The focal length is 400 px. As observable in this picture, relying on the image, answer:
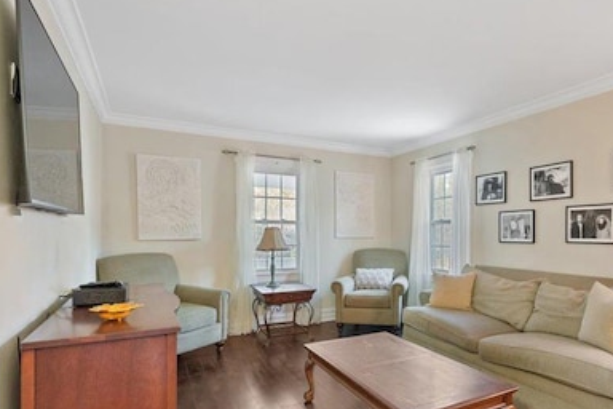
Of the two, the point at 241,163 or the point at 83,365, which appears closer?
the point at 83,365

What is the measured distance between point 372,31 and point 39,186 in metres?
1.86

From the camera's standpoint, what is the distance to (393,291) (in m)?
4.35

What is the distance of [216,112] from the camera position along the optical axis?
4.40 meters

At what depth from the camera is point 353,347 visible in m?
2.72

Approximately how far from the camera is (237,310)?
4.90 metres

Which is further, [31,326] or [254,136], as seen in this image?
[254,136]

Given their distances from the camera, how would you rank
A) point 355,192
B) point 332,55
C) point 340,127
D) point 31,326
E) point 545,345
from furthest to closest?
1. point 355,192
2. point 340,127
3. point 332,55
4. point 545,345
5. point 31,326

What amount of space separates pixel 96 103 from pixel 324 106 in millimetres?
2012

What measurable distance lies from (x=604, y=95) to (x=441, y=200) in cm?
222

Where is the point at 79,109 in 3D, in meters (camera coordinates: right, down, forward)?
(-1.30, -0.55, 2.72)

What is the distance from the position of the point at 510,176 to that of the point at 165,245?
376 cm

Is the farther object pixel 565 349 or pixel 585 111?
pixel 585 111

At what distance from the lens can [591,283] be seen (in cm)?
275

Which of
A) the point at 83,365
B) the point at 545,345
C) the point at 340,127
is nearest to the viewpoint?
the point at 83,365

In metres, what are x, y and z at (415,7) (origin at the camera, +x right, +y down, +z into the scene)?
(0.62, -1.07, 2.16)

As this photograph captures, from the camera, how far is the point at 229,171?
5.03 meters

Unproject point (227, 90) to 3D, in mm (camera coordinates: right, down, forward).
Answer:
(-618, -967, 3693)

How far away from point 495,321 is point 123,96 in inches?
152

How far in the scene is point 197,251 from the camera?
4.86 meters

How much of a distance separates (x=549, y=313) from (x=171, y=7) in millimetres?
3165

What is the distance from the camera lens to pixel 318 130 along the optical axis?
4.87m

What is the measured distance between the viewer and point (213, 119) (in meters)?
4.65
